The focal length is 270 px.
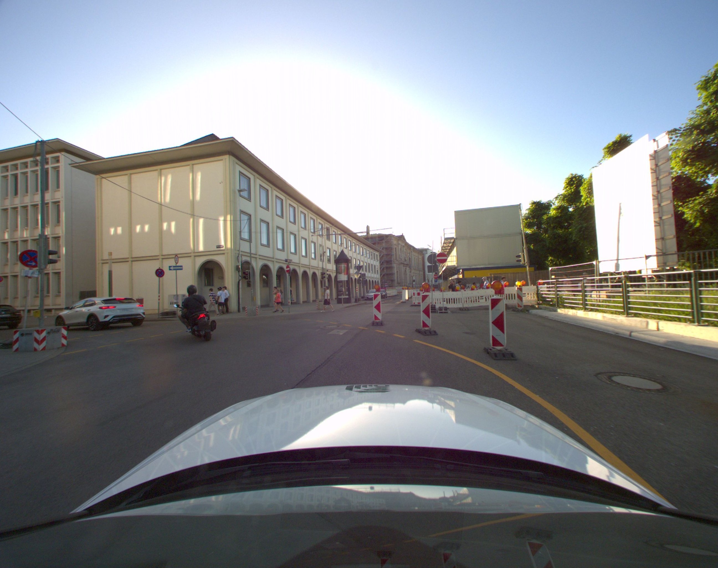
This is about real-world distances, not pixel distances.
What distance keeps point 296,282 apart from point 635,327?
26.3 m

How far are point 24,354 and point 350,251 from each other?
42.5m

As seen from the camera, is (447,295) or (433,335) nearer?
(433,335)

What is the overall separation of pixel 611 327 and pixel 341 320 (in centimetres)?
900

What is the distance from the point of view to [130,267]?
2031cm

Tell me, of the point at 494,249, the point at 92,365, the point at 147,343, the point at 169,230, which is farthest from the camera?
the point at 494,249

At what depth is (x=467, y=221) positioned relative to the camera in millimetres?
26719

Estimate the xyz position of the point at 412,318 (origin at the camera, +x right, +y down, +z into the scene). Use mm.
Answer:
(2174, 1568, 11951)

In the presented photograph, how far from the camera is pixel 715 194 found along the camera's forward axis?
10.5 m

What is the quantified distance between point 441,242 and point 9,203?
45149mm

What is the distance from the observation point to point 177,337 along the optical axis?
8708mm

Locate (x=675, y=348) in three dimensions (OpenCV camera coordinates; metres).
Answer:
(6.44, 1.35, 5.56)

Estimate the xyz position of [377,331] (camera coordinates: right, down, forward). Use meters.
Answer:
(0.44, 1.56, 8.75)

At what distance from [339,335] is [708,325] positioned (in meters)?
8.66

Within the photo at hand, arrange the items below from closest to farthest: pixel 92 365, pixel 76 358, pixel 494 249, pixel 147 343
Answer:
pixel 92 365
pixel 76 358
pixel 147 343
pixel 494 249

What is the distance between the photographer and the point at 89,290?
85.1 feet

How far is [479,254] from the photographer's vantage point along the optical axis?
26.4m

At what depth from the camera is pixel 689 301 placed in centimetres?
731

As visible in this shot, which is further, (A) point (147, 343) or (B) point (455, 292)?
(B) point (455, 292)

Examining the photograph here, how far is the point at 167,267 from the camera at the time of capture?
19.8 m

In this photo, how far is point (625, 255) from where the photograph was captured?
1109 centimetres

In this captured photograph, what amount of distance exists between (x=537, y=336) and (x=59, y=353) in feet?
42.6
